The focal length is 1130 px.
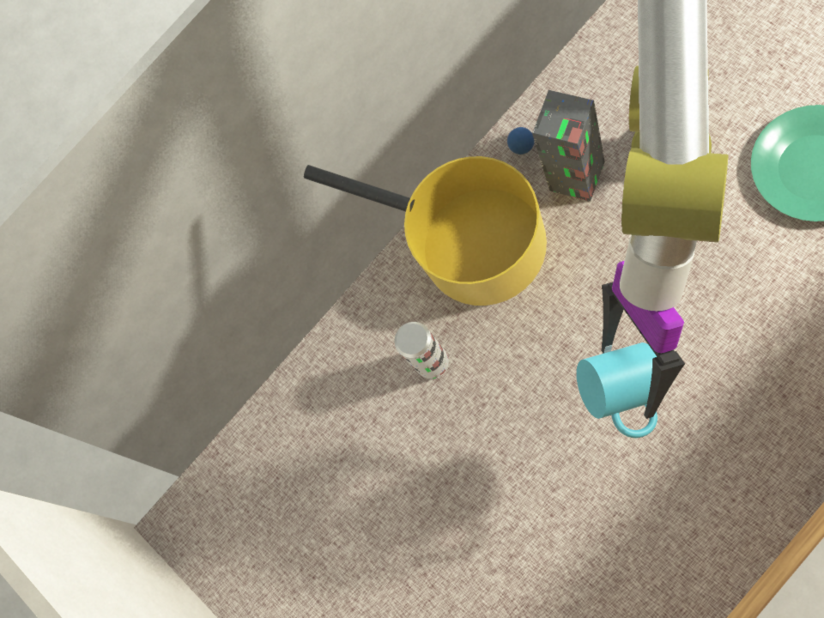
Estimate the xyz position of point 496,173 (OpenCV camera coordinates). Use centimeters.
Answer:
(12.8, -20.5, 171.3)

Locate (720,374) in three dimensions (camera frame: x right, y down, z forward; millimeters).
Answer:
(441, 94, 1612)

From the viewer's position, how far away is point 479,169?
67.35 inches

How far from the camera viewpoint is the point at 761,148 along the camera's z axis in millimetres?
1677

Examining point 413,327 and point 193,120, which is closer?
point 413,327

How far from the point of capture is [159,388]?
2.158 meters

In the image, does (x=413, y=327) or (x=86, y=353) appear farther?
(x=86, y=353)

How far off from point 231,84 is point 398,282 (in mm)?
401

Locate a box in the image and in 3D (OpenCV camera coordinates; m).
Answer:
(569, 144), at (0.217, -0.227, 1.555)

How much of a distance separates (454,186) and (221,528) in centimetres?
63.4

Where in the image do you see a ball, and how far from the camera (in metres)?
(520, 141), 1.748 metres

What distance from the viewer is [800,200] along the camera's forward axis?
5.425ft

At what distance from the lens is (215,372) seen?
228.3cm

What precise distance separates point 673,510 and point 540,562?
20.0 cm

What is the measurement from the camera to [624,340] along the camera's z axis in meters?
1.659

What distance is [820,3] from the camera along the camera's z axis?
1.743 meters

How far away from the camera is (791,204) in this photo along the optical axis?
1647mm

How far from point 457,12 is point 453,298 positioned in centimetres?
65.7
